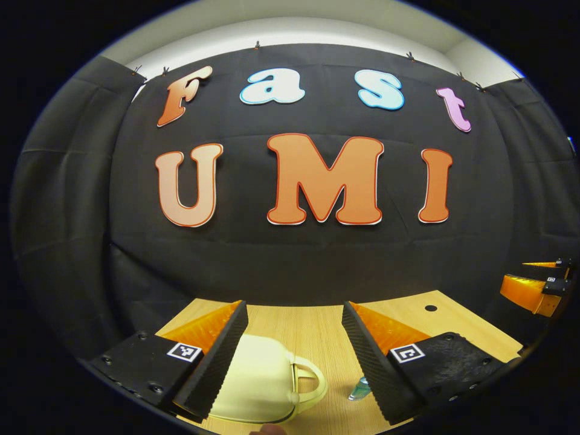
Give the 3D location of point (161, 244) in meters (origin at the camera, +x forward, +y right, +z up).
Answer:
(0.672, -0.541, -0.127)

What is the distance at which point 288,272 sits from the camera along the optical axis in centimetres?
65.1

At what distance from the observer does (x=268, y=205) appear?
0.61 meters

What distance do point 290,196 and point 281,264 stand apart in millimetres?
267

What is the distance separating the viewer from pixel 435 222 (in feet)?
1.78

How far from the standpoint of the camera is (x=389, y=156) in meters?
0.56

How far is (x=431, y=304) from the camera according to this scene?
523mm

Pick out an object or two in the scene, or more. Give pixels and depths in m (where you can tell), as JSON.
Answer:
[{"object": "small cream suitcase", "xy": [258, 380]}, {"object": "wooden table", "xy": [309, 332], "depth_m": 0.527}, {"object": "pale blue skin care bottle", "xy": [359, 389]}]

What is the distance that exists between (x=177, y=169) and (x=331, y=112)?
586 millimetres

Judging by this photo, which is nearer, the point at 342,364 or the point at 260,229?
the point at 342,364

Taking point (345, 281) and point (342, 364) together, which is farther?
point (345, 281)

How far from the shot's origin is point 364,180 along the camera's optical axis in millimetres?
576

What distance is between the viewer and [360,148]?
55.9 cm

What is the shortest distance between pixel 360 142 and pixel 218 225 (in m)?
0.57

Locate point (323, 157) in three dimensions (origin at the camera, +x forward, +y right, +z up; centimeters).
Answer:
(56.9, 10.3, 21.3)

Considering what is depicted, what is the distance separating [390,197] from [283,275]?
48.2cm

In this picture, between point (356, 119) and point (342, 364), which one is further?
point (356, 119)

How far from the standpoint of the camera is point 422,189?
54.6 centimetres
